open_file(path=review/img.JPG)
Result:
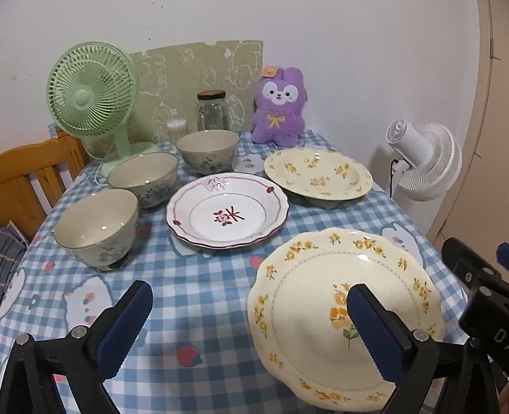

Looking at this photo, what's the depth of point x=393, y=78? Around 627 millimetres
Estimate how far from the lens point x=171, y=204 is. Around 332 millimetres
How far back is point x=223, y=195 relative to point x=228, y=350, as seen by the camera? Around 196 millimetres
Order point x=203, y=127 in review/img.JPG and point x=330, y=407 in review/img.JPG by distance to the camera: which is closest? Point x=330, y=407 in review/img.JPG
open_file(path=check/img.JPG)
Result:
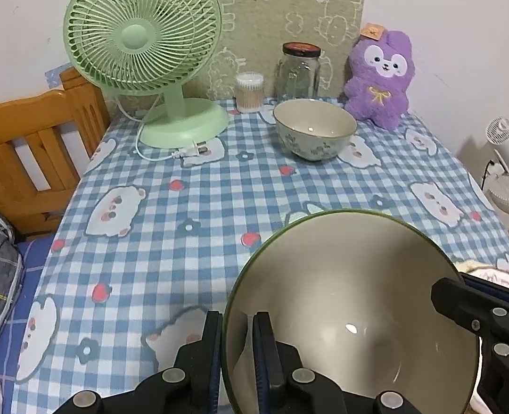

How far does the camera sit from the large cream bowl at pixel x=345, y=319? Around 143 millimetres
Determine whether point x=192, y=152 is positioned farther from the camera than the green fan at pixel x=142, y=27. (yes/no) Yes
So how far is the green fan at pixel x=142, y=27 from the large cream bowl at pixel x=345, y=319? Around 365 millimetres
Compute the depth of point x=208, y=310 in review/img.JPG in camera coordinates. Around 230 millimetres
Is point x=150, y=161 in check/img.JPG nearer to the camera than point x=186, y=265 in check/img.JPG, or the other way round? Point x=186, y=265 in check/img.JPG
